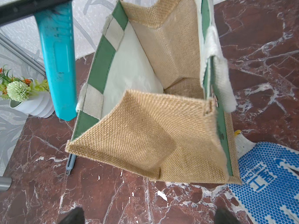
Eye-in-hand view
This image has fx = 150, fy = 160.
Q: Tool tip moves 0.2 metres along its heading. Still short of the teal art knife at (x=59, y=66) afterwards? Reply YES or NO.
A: NO
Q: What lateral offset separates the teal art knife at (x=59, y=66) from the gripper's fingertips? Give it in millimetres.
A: 92 millimetres to the left
